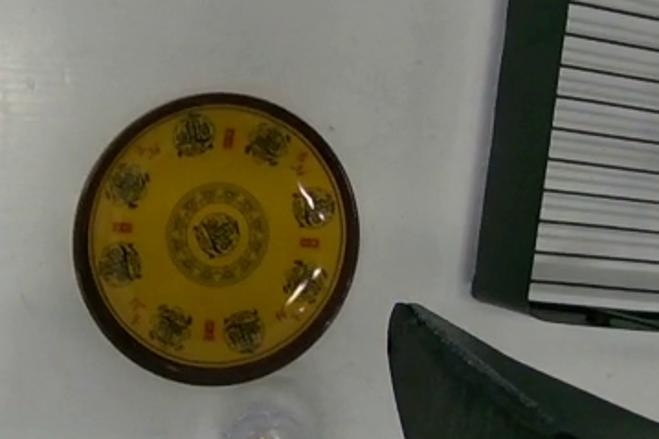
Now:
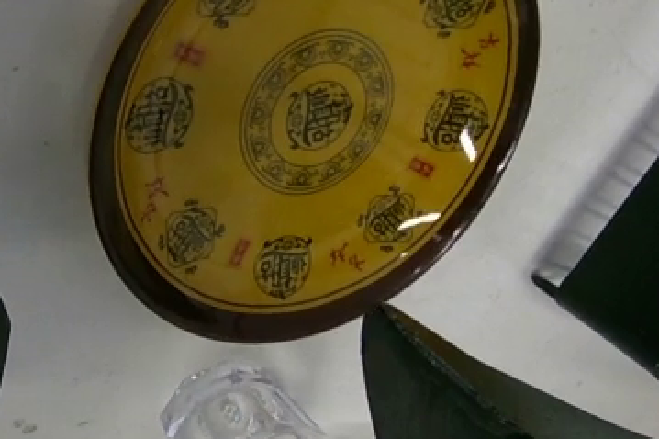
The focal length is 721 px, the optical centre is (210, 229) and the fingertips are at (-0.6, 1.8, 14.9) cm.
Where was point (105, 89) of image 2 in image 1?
[76, 257]
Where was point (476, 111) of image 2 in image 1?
[322, 196]
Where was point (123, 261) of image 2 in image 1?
[134, 353]
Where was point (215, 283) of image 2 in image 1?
[201, 353]
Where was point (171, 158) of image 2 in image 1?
[137, 285]
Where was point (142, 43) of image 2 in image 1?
[87, 230]
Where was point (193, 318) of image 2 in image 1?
[195, 377]
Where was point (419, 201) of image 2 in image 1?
[319, 264]
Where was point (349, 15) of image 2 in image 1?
[206, 175]
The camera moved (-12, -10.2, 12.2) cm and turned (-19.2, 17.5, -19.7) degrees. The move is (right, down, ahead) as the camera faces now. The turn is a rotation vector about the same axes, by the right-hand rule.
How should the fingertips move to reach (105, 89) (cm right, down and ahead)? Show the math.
In image 1: (76, 257)
Lens distortion: small
Without the rotation = (76, 257) rotated by (19.2, -17.5, 19.7) degrees = (-143, -99)
Shift in x = -143 - 105 = -248 px
Pixels from centre = -143 - 210 = -353 px
Depth = (focal length * move right - pixels from centre * move ahead) / shift = (721 * (-12) - (-353) * 12.2) / (-248) = (-8652 - (-4306.6)) / (-248) = -4345.4 / (-248) = 17.5 cm
Right of the camera = (x - centre x) * depth / focal length = (105 - 210) * 17.5 / 721 = -2.5 cm
Down from the camera = (y - centre y) * depth / focal length = (89 - 229) * 17.5 / 721 = -3.4 cm
From the fingertips = (right, down, depth) - fingertips = (-2.5, -3.4, 17.5) - (-0.6, 1.8, 14.9) = (-1.9, -5.2, 2.6) cm
Between the fingers? no
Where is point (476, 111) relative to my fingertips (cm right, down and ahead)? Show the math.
In image 1: (322, 196)
Lens distortion: small
Without the rotation = (322, 196) rotated by (19.2, -17.5, 19.7) degrees = (151, -51)
Shift in x = 151 - 476 = -325 px
Pixels from centre = 151 - 210 = -59 px
Depth = (focal length * move right - pixels from centre * move ahead) / shift = (721 * (-12) - (-59) * 12.2) / (-325) = (-8652 - (-719.8)) / (-325) = -7932.2 / (-325) = 24.4 cm
Right of the camera = (x - centre x) * depth / focal length = (476 - 210) * 24.4 / 721 = 9.0 cm
Down from the camera = (y - centre y) * depth / focal length = (111 - 229) * 24.4 / 721 = -4.0 cm
From the fingertips = (right, down, depth) - fingertips = (9.0, -4.0, 24.4) - (-0.6, 1.8, 14.9) = (9.6, -5.8, 9.5) cm
Between the fingers? no
